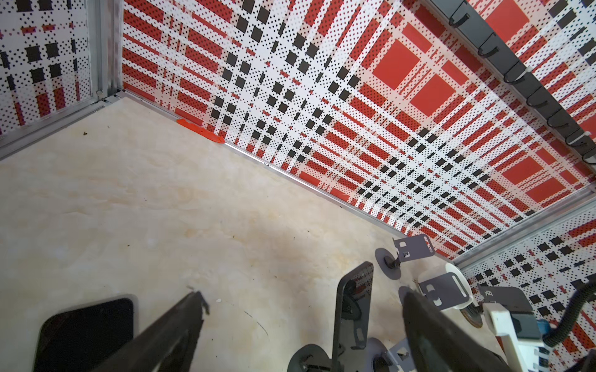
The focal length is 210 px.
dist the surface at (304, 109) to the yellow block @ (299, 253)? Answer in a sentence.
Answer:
This image doesn't seem to have a yellow block in it.
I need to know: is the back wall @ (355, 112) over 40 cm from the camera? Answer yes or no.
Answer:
yes
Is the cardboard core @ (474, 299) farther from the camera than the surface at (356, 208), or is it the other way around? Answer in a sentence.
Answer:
This photo doesn't show any cardboard core.
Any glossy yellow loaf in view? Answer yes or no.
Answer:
no
